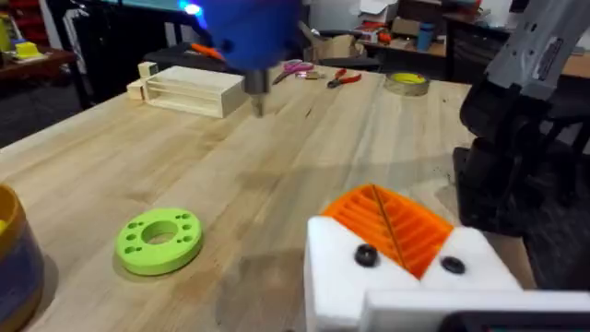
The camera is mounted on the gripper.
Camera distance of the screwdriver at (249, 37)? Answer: 12.5 cm.
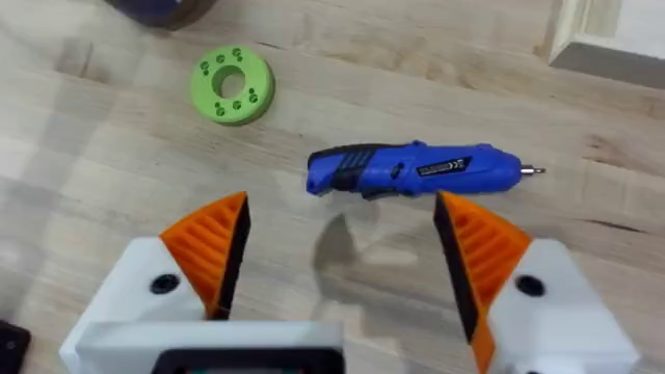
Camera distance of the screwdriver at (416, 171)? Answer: 35.3 cm.
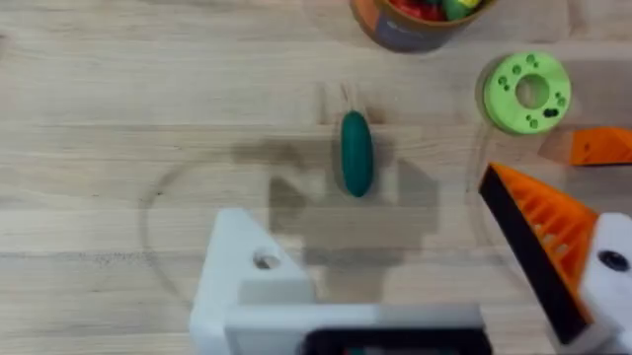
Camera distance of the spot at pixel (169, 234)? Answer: 39.5 cm.
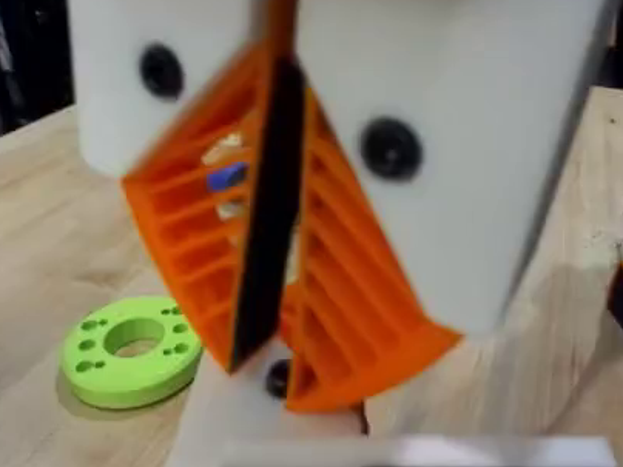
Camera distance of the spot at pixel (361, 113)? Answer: 9.8 cm.
